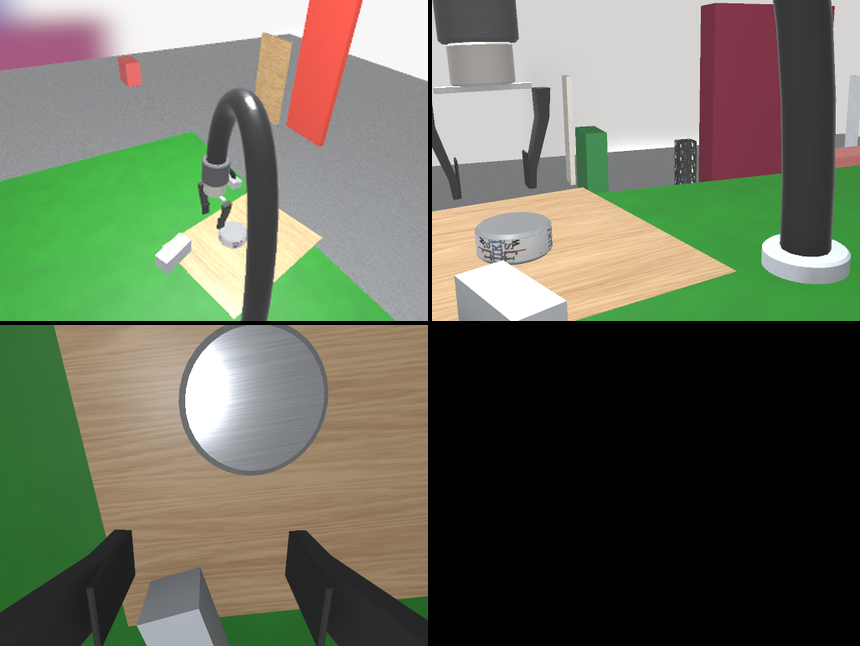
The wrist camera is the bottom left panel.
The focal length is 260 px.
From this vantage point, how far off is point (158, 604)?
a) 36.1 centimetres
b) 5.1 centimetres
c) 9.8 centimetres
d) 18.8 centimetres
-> d) 18.8 centimetres
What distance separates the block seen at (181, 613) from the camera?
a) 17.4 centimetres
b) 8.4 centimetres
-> a) 17.4 centimetres
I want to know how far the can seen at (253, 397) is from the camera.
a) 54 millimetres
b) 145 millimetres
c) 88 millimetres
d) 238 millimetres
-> b) 145 millimetres
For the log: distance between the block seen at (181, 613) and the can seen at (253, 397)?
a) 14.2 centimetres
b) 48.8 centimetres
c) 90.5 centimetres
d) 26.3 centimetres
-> a) 14.2 centimetres
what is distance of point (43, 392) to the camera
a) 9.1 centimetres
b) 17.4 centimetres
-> b) 17.4 centimetres
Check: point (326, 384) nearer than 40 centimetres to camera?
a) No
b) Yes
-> b) Yes
